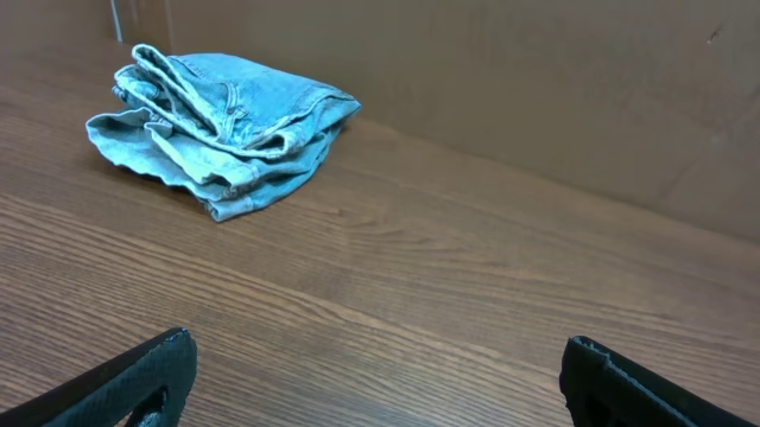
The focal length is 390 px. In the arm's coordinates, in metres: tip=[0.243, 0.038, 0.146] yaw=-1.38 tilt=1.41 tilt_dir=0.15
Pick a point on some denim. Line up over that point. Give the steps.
Denim: pixel (181, 128)
Spot straight below the gripper: below the picture
Offset right in the picture: about -0.171 m
Offset up in the picture: about 0.295 m
Picture right, in the arm's axes = (cos(yaw), sin(yaw)) = (cos(-1.38), sin(-1.38)) = (0.190, -0.982)
Picture up, in the arm's axes = (-sin(yaw), cos(yaw)) = (0.982, 0.190)
Move = offset right * picture right + offset up * picture up = -0.171 * (0.190, -0.982) + 0.295 * (0.982, 0.190) = (0.257, 0.224) m
Goal = tip + move = (0.243, 0.038) + (0.257, 0.224) = (0.500, 0.262) m
Length of the move = sqrt(0.257^2 + 0.224^2) = 0.341 m
Lined up to begin with (within 0.02 m)? 0.341 >= 0.02, so no
